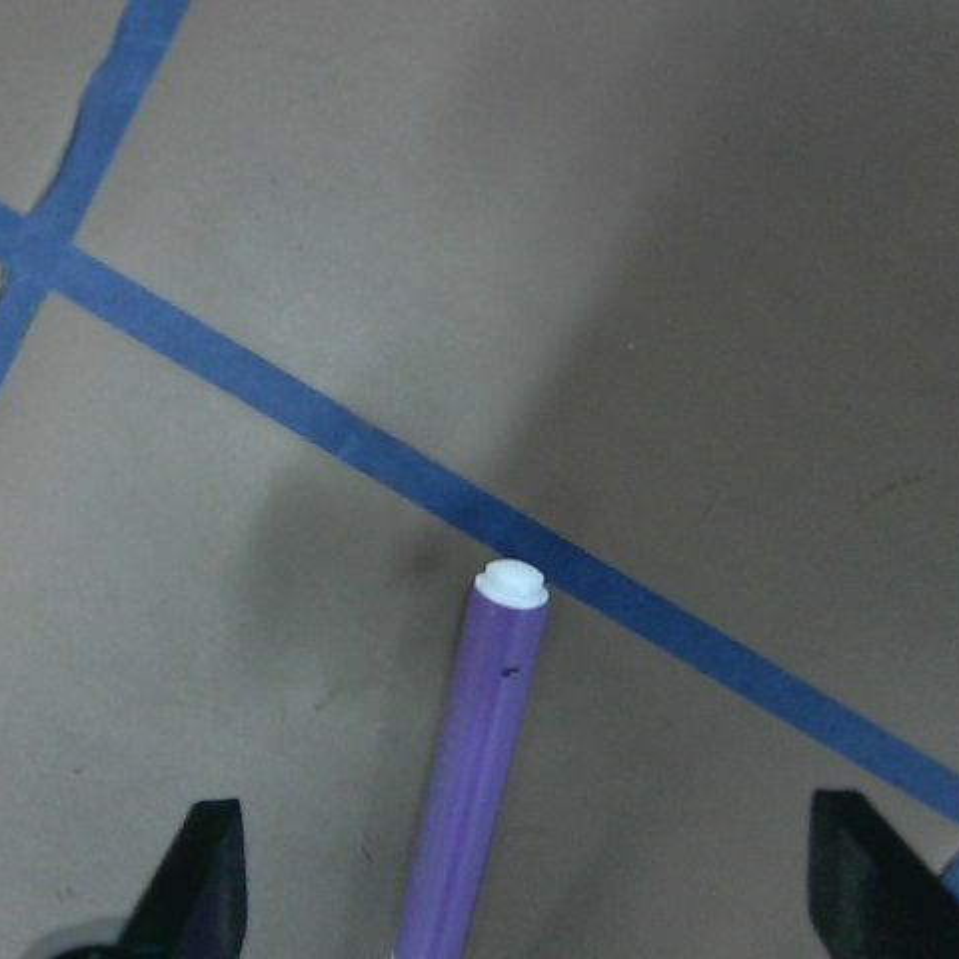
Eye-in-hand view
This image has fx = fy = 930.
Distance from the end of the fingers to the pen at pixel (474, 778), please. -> approx. 3.6 centimeters
